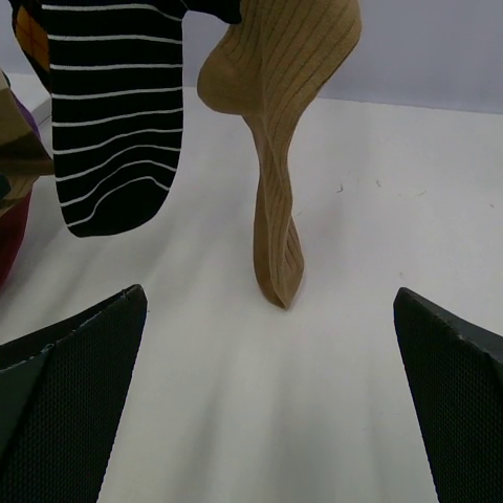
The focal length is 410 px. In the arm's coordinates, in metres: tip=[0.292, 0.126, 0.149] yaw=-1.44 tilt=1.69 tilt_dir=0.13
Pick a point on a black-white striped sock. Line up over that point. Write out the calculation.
Black-white striped sock: pixel (112, 126)
Where the gripper would land: (271, 444)
Error right in the image ≈ -0.073 m
Error up in the image ≈ 0.080 m
Image right, in the arm's axes = (cos(yaw), sin(yaw)) = (cos(-1.44), sin(-1.44)) = (0.130, -0.991)
Image up, in the arm's axes = (-sin(yaw), cos(yaw)) = (0.991, 0.130)
Move = error right · image right + error up · image up = -0.073 · (0.130, -0.991) + 0.080 · (0.991, 0.130) = (0.070, 0.083) m
Target = tip + move = (0.292, 0.126) + (0.070, 0.083) = (0.362, 0.209) m
Length of the move = √(0.070² + 0.083²) = 0.109 m
Lined up before moving (within 0.02 m)? 0.109 ≥ 0.02, so no
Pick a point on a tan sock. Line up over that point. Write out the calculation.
Tan sock: pixel (275, 136)
Where the gripper would land: (271, 444)
Error right in the image ≈ 0.002 m
Error up in the image ≈ 0.095 m
Image right, in the arm's axes = (cos(yaw), sin(yaw)) = (cos(-1.44), sin(-1.44)) = (0.130, -0.991)
Image up, in the arm's axes = (-sin(yaw), cos(yaw)) = (0.991, 0.130)
Move = error right · image right + error up · image up = 0.002 · (0.130, -0.991) + 0.095 · (0.991, 0.130) = (0.094, 0.010) m
Target = tip + move = (0.292, 0.126) + (0.094, 0.010) = (0.386, 0.136) m
Length of the move = √(0.094² + 0.010²) = 0.095 m
Lined up before moving (within 0.02 m)? 0.095 ≥ 0.02, so no
